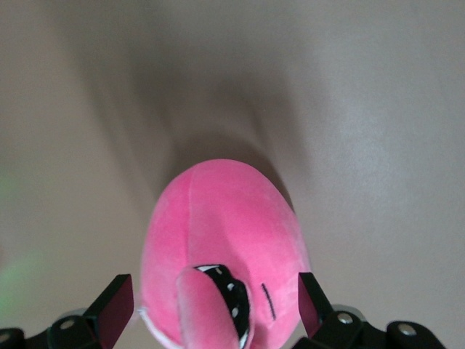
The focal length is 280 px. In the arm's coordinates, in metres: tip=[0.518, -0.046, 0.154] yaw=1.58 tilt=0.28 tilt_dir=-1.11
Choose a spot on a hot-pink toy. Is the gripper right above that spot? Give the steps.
Hot-pink toy: at (225, 256)
Spot straight below the gripper: (215, 278)
Gap right in the image ~ 0.000 m
Gap up in the image ~ 0.002 m
Image right, in the arm's axes = (cos(yaw), sin(yaw)) = (cos(1.58), sin(1.58)) = (-0.009, 1.000)
Image up, in the arm's axes = (-sin(yaw), cos(yaw)) = (-1.000, -0.009)
Move = gap right * image right + gap up * image up = 0.000 * (-0.009, 1.000) + 0.002 * (-1.000, -0.009) = (-0.002, 0.000) m
New position = tip + move = (0.518, -0.046) + (-0.002, 0.000) = (0.516, -0.046) m
Length of the move = sqrt((-0.002)**2 + 0.000**2) = 0.002 m
Lined up (within 0.02 m)? 0.002 < 0.02, so yes
